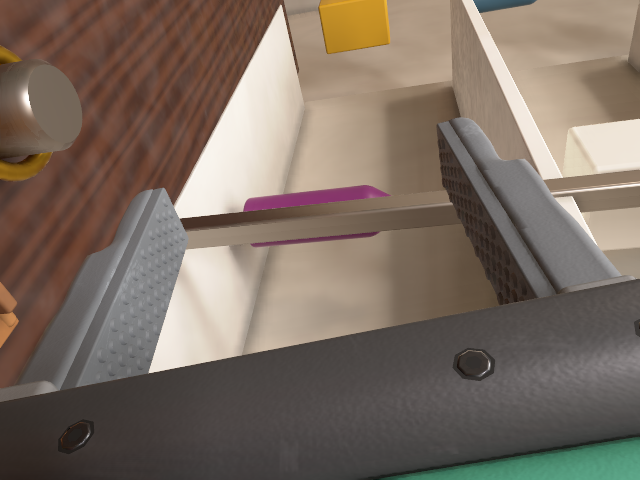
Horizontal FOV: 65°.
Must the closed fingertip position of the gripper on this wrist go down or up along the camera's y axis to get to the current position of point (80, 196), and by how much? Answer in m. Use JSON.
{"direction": "up", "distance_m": 0.028}

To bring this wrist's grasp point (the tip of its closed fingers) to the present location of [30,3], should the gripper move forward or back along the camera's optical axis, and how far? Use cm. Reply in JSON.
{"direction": "forward", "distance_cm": 31.6}

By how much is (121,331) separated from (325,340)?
0.200 feet

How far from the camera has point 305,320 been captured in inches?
36.84

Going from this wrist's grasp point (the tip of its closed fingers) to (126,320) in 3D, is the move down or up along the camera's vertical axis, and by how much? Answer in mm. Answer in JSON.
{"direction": "down", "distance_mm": 34}

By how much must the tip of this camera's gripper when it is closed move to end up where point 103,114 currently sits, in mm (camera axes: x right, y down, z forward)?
(-238, -124, 413)

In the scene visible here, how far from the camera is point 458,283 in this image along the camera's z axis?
933 millimetres

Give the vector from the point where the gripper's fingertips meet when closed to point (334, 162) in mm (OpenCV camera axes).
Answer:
(44, -192, 1206)

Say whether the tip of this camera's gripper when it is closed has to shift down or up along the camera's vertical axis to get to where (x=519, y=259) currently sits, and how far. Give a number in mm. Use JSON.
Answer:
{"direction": "down", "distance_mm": 20}

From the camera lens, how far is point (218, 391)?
0.065 m

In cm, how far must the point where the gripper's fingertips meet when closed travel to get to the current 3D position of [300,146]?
133.9

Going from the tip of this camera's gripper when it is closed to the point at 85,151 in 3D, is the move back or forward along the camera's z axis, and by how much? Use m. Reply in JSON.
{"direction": "forward", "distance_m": 0.376}

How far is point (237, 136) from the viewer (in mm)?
985

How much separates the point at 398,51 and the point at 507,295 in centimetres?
226.5

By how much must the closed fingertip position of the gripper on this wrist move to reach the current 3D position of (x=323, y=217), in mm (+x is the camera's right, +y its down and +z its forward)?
(9, -11, 459)

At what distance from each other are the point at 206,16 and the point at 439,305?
0.661 metres

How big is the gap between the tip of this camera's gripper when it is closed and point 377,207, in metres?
0.455

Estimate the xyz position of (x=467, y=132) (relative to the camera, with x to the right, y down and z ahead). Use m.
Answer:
(0.038, -0.028, 0.131)

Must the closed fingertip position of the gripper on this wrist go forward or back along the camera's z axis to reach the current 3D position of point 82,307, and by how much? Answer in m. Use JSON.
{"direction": "back", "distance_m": 0.043}

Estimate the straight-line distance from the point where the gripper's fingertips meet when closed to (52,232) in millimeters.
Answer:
401
